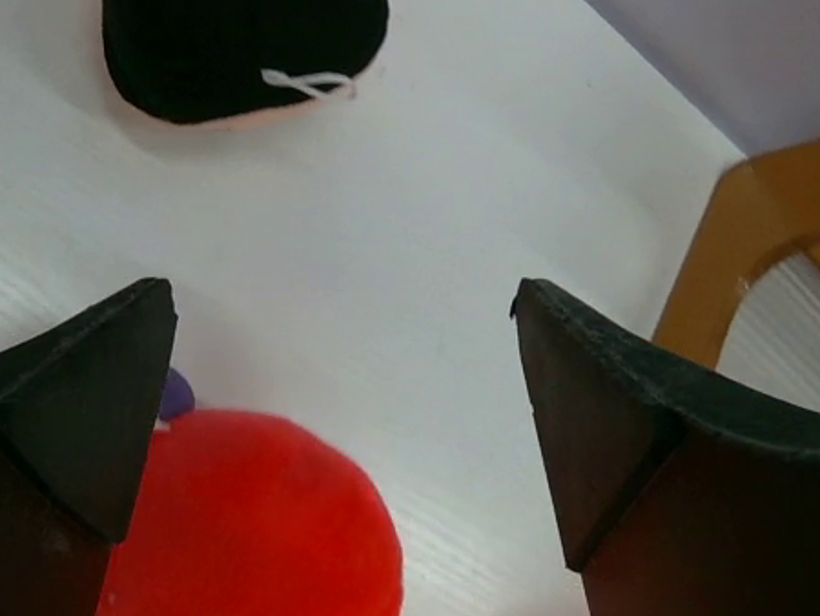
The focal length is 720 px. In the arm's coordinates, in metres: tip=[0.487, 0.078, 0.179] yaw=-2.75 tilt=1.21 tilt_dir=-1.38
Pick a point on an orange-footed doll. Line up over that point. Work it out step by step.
Orange-footed doll: at (246, 11)
Going straight down, the gripper lands at: (168, 351)
Error right in the image ≈ -0.002 m
Error up in the image ≈ 0.102 m
Image right, in the arm's axes = (cos(yaw), sin(yaw)) = (cos(-2.75), sin(-2.75)) = (-0.924, -0.382)
Image up, in the arm's axes = (-sin(yaw), cos(yaw)) = (0.382, -0.924)
Move = error right * image right + error up * image up = -0.002 * (-0.924, -0.382) + 0.102 * (0.382, -0.924) = (0.041, -0.093) m
Target = tip + move = (0.487, 0.078) + (0.041, -0.093) = (0.528, -0.015) m
Length of the move = sqrt(0.041^2 + (-0.093)^2) = 0.102 m
Lined up before moving (within 0.02 m)? 0.102 >= 0.02, so no
